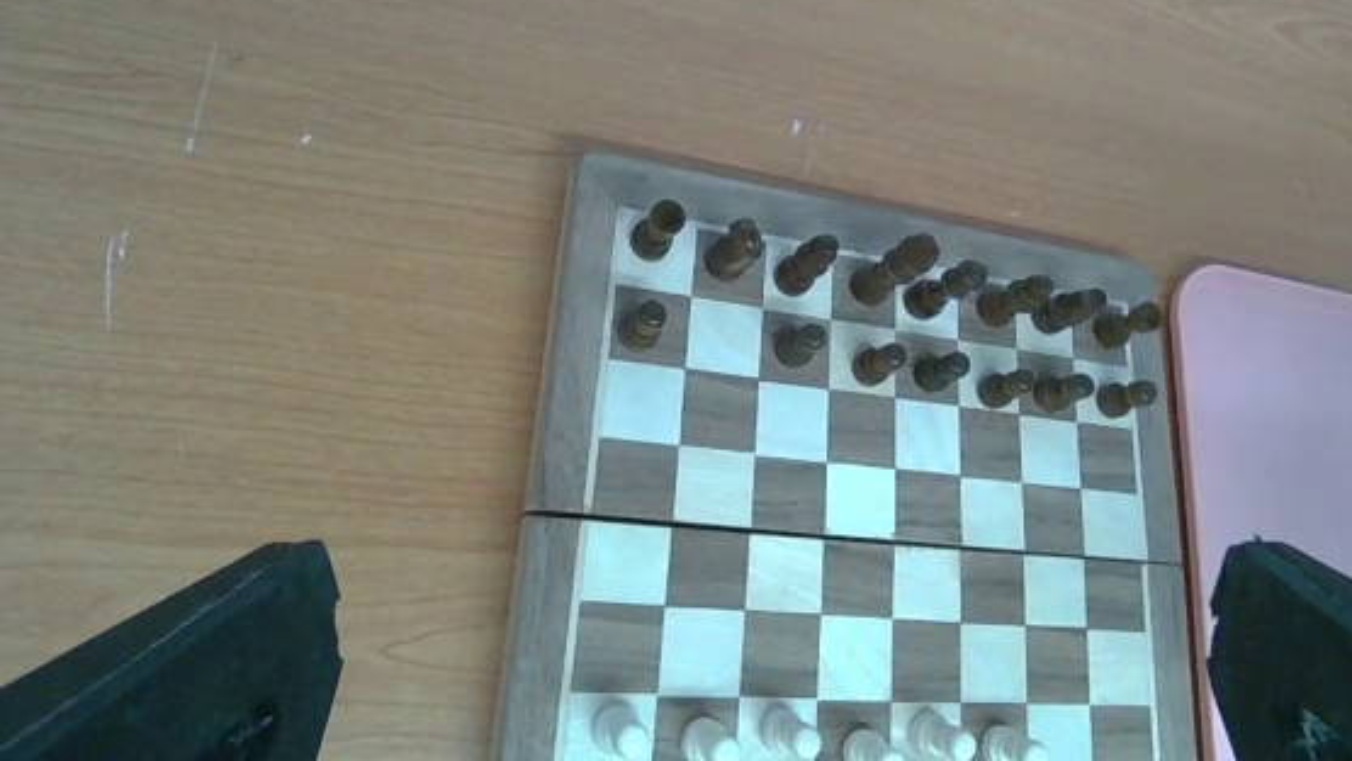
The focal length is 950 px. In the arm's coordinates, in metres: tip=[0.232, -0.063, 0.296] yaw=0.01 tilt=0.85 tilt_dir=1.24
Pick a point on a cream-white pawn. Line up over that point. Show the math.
Cream-white pawn: pixel (866, 754)
Spot straight below the gripper: (499, 603)
Gap right in the image: about 0.130 m
Gap up in the image: about -0.050 m
Image right, in the arm's axes = (cos(yaw), sin(yaw)) = (cos(0.01), sin(0.01)) = (1.000, 0.010)
Image up, in the arm's axes = (-sin(yaw), cos(yaw)) = (-0.010, 1.000)
Move = gap right * image right + gap up * image up = 0.130 * (1.000, 0.010) + (-0.050) * (-0.010, 1.000) = (0.131, -0.049) m
New position = tip + move = (0.232, -0.063) + (0.131, -0.049) = (0.363, -0.112) m
Distance to move = sqrt(0.131^2 + (-0.049)^2) = 0.140 m
Lined up already (within 0.02 m)? 0.140 >= 0.02, so no
